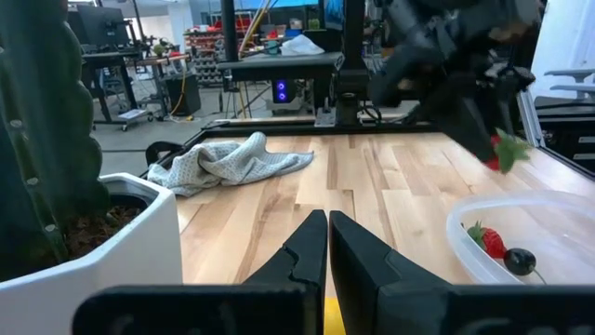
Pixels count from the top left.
Checking the spot at column 99, row 163 against the spot at column 260, row 251, the one with less depth is the spot at column 99, row 163.
The camera sees the spot at column 402, row 169 at a depth of 54.5cm.
In terms of distance to the camera, between the spot at column 91, row 138 and the spot at column 189, row 22 the larger belongs to the spot at column 189, row 22.
The direct distance between the spot at column 402, row 169 and the spot at column 99, row 163 works out to 47.5cm.
The spot at column 91, row 138 lies at a distance from the spot at column 260, row 251 of about 22.6cm.
Taking depth into account, the spot at column 480, row 72 and the spot at column 335, row 125 are 46.0cm apart.
